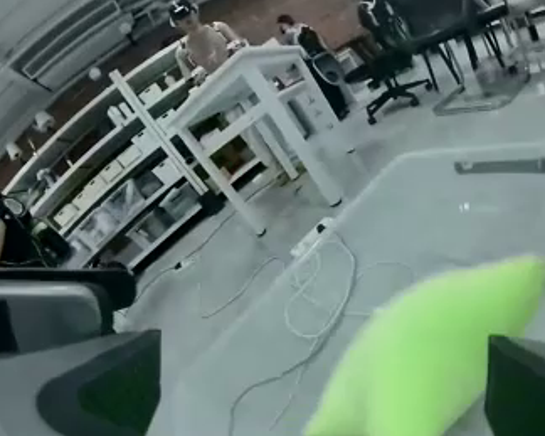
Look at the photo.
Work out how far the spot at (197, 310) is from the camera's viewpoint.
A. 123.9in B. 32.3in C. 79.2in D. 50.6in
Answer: D
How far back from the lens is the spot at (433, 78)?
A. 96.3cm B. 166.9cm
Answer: B
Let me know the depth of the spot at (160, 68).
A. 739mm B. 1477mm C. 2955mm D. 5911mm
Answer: C
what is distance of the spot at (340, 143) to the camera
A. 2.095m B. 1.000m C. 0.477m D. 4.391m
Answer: A
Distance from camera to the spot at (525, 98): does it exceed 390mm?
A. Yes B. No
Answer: A
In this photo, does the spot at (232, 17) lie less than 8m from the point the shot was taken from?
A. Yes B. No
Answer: A
